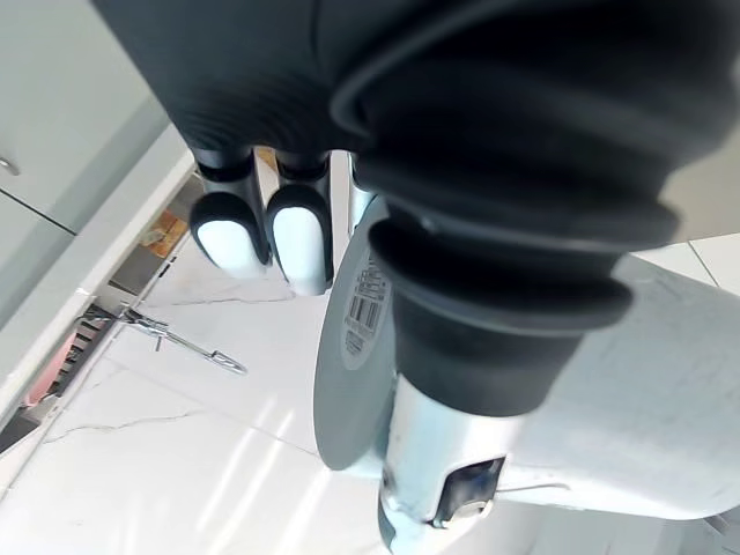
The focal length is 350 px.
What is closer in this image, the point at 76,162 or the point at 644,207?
the point at 644,207

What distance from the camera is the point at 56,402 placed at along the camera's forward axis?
83.2 centimetres

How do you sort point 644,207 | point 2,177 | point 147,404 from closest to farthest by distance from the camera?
1. point 644,207
2. point 2,177
3. point 147,404

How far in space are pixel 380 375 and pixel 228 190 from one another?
0.233ft

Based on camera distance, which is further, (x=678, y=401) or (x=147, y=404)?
(x=147, y=404)

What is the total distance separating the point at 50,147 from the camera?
17.36 inches

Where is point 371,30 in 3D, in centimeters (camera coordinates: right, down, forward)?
(-0.1, -3.7, 5.0)

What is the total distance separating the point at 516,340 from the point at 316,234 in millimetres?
71

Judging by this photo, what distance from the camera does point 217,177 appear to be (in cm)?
10.3

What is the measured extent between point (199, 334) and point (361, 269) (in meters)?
0.985

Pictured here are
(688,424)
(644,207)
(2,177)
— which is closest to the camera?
(644,207)

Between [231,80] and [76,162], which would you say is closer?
[231,80]

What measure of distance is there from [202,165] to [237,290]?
980 mm

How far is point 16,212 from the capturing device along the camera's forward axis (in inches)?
16.89

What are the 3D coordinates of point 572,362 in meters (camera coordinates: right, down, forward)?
(0.055, 0.021, 0.099)

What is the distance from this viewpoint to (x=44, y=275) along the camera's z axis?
1.446 feet

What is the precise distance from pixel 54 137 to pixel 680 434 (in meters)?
0.653

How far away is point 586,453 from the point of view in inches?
4.13

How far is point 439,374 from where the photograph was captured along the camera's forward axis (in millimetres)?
68

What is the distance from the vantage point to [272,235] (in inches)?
4.33

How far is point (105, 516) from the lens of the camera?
877 millimetres

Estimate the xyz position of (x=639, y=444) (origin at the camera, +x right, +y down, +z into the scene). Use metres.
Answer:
(0.080, 0.048, 0.108)

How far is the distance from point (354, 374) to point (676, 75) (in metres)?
0.098
